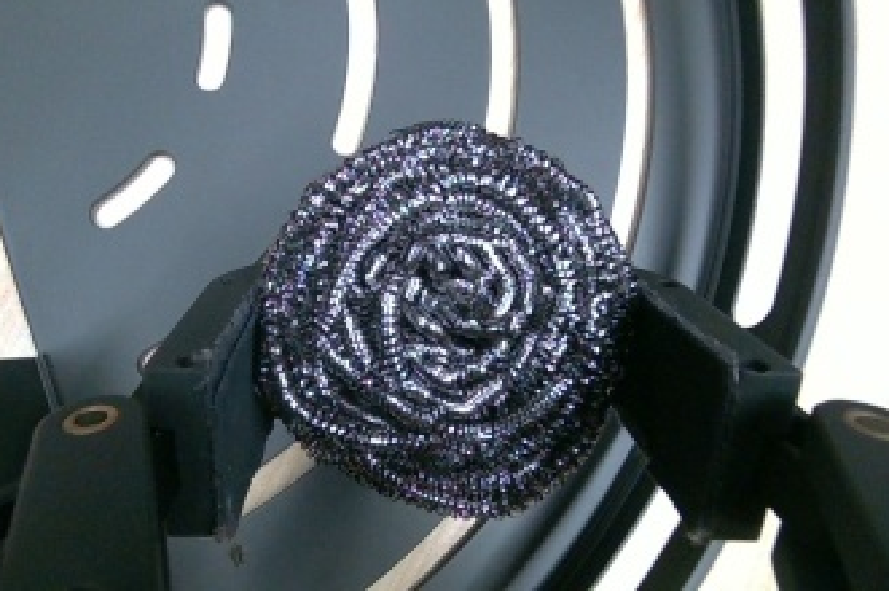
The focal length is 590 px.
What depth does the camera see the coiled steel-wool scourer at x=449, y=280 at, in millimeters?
It's roughly 82 mm from the lens.
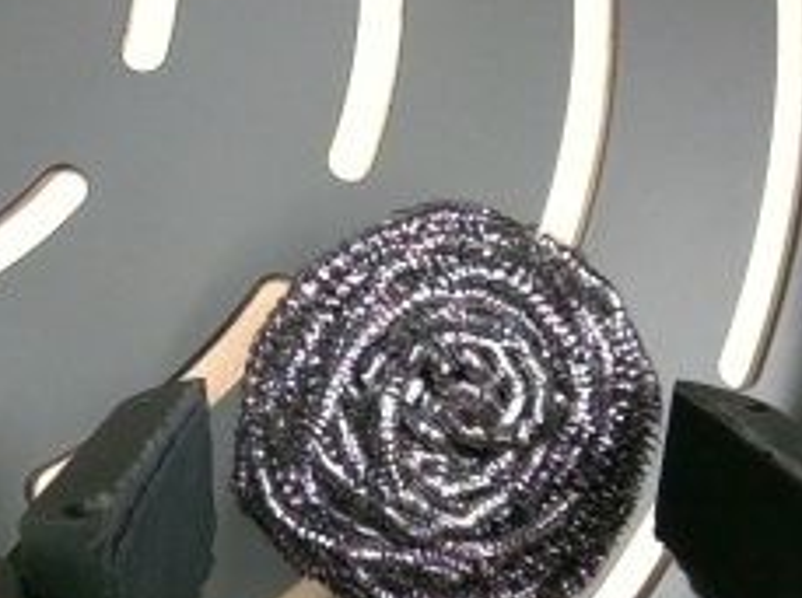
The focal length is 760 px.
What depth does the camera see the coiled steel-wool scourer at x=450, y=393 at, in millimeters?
It's roughly 82 mm from the lens.
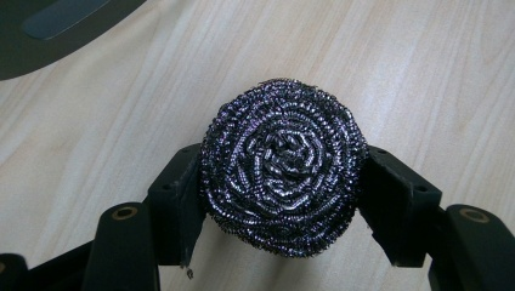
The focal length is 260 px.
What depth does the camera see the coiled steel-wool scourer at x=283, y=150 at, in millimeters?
It's roughly 81 mm from the lens.
